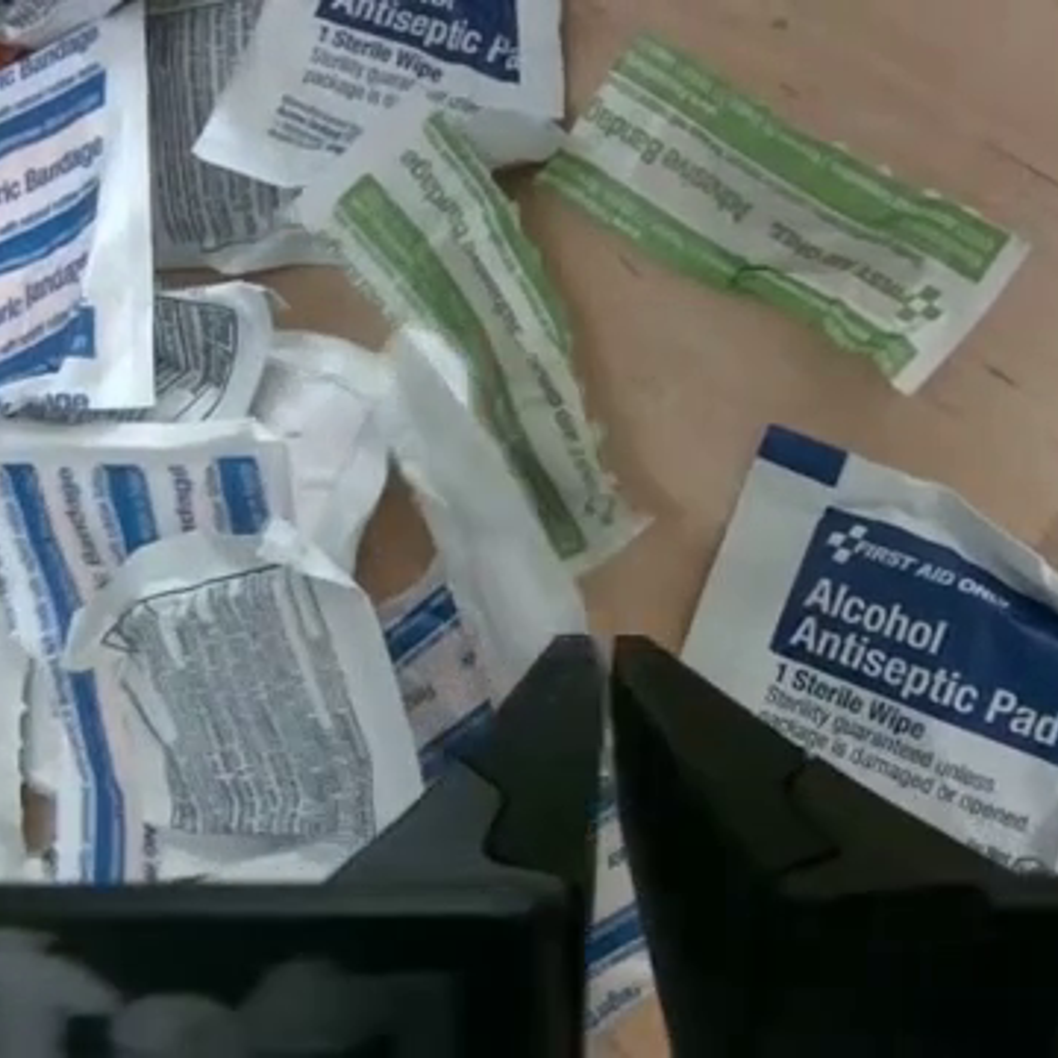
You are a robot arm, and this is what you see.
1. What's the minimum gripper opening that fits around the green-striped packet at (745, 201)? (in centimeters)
Approximately 2.0 cm.
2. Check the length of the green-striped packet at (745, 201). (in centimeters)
Approximately 5.2 cm.
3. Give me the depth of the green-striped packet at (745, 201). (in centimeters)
Approximately 11.3 cm.
